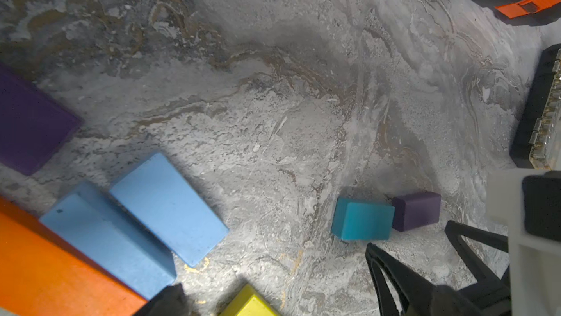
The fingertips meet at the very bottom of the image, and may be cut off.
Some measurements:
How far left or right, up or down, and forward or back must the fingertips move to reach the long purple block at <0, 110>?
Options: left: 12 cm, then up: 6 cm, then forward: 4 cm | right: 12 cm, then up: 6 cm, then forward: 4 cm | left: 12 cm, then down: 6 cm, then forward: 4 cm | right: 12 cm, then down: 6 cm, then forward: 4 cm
left: 12 cm, then up: 6 cm, then forward: 4 cm
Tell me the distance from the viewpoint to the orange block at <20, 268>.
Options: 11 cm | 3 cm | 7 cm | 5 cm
11 cm
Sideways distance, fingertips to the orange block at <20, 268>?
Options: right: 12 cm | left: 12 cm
left: 12 cm
